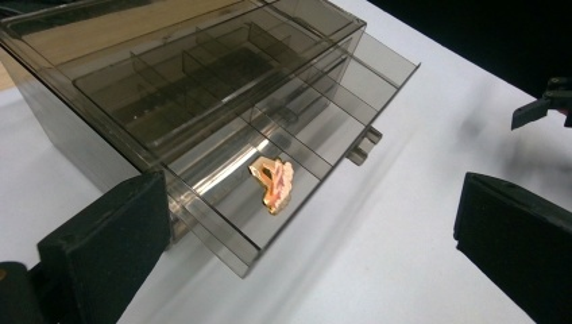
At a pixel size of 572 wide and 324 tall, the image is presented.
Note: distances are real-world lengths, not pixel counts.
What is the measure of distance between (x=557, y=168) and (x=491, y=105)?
0.116m

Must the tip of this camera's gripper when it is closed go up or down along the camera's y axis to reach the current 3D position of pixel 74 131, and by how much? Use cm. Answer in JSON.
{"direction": "up", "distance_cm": 2.4}

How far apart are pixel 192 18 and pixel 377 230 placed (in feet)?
0.850

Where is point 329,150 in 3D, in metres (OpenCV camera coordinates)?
(0.045, -0.012, 0.306)

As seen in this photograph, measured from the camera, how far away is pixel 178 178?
13.1 cm

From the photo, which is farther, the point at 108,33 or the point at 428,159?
the point at 428,159

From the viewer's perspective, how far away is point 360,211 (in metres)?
0.271

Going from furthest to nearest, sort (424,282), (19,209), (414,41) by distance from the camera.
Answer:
1. (414,41)
2. (424,282)
3. (19,209)

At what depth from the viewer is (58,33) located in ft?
0.626

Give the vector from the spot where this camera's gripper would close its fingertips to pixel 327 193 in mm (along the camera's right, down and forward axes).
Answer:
(29, 22, 160)

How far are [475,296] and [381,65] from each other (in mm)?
217

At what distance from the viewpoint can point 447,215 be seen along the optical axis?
293mm

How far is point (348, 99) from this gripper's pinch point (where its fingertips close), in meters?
0.127

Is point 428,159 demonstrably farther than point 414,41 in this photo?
No

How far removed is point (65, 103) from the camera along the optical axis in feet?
0.459

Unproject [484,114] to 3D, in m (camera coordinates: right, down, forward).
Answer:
(0.285, -0.069, 0.416)

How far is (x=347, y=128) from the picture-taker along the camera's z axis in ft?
1.086

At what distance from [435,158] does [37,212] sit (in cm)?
37.4

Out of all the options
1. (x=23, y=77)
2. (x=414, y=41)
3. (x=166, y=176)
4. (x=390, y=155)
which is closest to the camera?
(x=166, y=176)

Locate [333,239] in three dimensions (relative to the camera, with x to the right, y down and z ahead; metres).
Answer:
(0.040, 0.066, 0.248)

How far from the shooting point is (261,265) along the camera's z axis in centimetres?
22.1

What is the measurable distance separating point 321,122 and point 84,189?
0.230 metres

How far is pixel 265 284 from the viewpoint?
214 mm

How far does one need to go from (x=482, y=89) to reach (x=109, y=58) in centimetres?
49.9

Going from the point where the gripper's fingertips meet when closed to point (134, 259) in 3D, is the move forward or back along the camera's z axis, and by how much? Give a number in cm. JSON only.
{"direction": "back", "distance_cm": 4.2}

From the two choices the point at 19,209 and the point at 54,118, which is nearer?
the point at 54,118

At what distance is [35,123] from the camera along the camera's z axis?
0.243 metres
